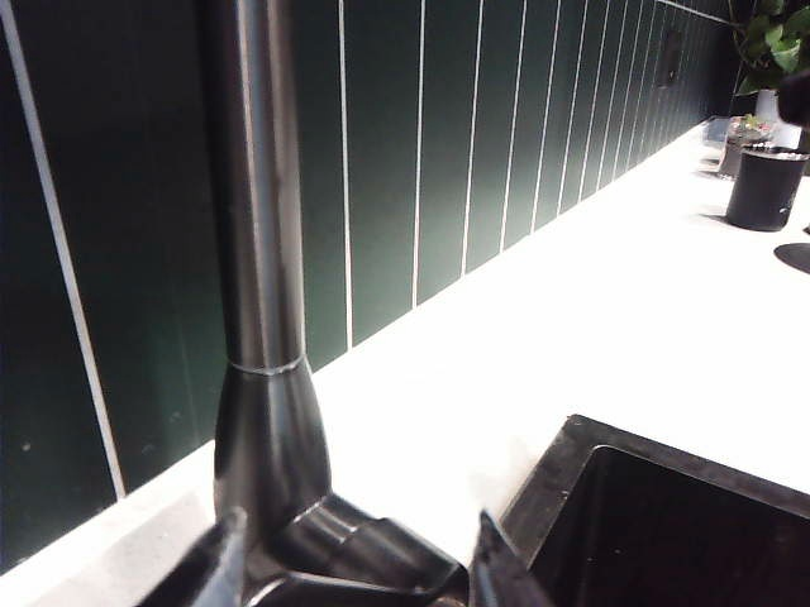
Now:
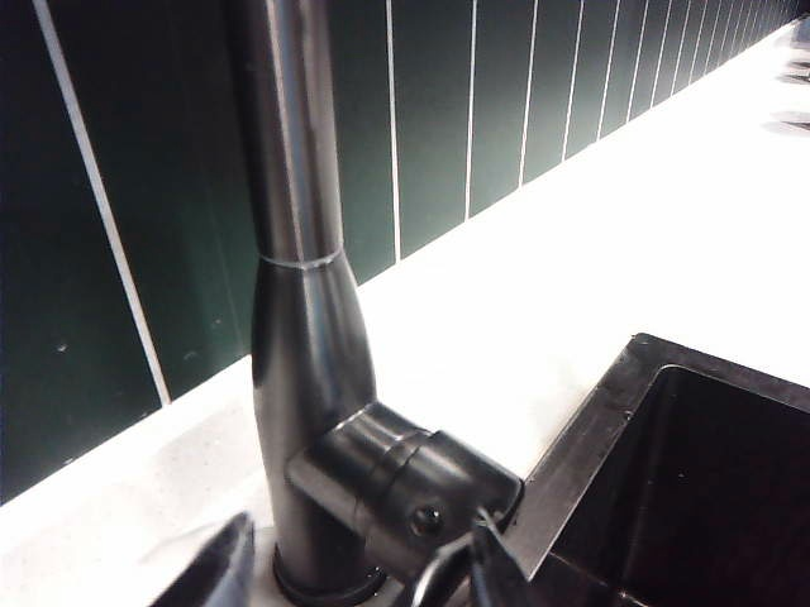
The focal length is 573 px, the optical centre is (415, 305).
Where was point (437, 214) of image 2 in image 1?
[386, 303]
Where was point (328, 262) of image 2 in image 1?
[292, 368]
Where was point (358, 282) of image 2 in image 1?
[314, 375]
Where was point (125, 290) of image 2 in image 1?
[91, 388]
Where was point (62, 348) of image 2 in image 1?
[26, 447]
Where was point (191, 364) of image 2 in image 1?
[148, 457]
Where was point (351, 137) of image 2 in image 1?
[308, 239]
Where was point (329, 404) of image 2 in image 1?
[288, 497]
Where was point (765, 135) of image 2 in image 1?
[681, 226]
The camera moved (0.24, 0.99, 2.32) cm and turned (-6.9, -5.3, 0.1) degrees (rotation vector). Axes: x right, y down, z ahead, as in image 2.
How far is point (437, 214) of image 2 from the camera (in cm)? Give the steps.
Same point in image 1: (386, 303)
Lens distortion: small
With the camera's turn undone = (386, 303) rotated by (6.9, 5.3, -0.1) degrees = (439, 234)
Parallax in y = 234 - 214 = 20 px
Pixels from centre = 234 - 305 = -71 px
Depth = (focal length * move down - pixels from centre * move ahead) / parallax = (573 * 0.99 - (-71) * 2.32) / 20 = (567.27 - (-164.72)) / 20 = 731.99 / 20 = 36.6 cm
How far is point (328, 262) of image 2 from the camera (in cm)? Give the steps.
Same point in image 1: (292, 368)
Lens distortion: small
With the camera's turn undone = (292, 368) rotated by (6.9, 5.3, -0.1) degrees = (347, 298)
Parallax in y = 298 - 262 = 36 px
Pixels from centre = 298 - 305 = -7 px
Depth = (focal length * move down - pixels from centre * move ahead) / parallax = (573 * 0.99 - (-7) * 2.32) / 36 = (567.27 - (-16.24)) / 36 = 583.51 / 36 = 16.2 cm
